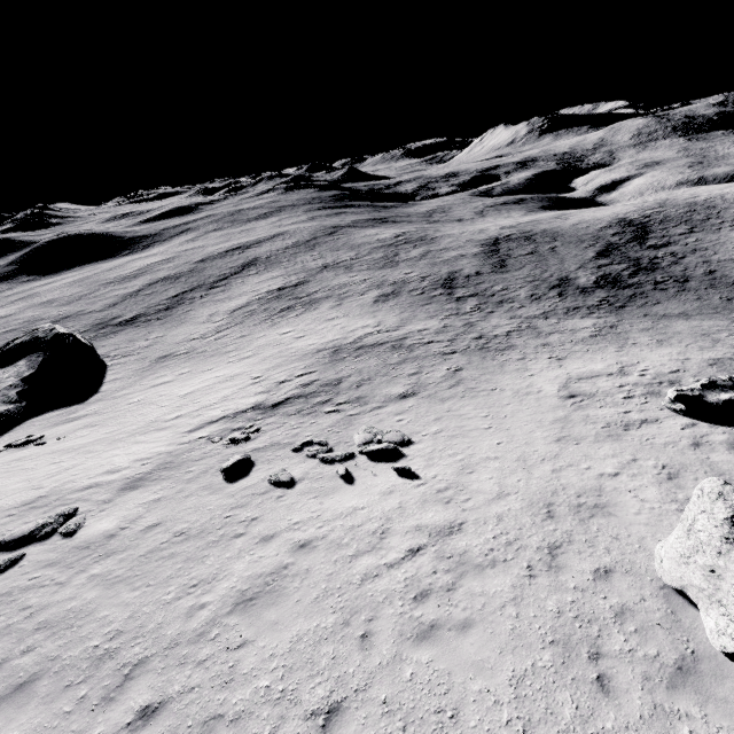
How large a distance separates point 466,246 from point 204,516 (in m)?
52.1

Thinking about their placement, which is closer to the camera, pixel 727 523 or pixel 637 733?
pixel 637 733

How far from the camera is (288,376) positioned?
79.8 ft

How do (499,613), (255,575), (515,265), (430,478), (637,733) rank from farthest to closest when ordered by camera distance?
1. (515,265)
2. (430,478)
3. (255,575)
4. (499,613)
5. (637,733)

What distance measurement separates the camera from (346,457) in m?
14.3

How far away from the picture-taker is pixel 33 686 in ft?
23.4

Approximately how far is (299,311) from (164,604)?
117ft

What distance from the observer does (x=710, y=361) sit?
69.2ft

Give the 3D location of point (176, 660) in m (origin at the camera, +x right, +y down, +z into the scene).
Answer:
(-3.79, 5.82, 7.29)

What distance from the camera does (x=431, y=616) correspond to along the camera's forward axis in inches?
295

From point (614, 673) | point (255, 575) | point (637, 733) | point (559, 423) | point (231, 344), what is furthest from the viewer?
point (231, 344)

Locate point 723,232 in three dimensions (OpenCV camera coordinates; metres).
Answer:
(42.82, -16.20, 44.12)

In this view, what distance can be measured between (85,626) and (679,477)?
639 inches

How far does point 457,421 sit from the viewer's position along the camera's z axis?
16.4m

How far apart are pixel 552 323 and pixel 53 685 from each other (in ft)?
106

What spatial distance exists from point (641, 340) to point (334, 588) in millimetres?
27185

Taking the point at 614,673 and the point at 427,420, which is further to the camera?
the point at 427,420

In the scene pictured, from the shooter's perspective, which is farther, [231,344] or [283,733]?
[231,344]

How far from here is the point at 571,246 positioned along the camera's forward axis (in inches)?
1876

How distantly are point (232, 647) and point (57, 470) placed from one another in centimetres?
1428

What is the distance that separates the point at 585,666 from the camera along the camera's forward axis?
249 inches

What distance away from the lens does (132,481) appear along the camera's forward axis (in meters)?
14.5

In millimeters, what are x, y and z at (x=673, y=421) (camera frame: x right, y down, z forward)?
(12226, 2171, 14625)
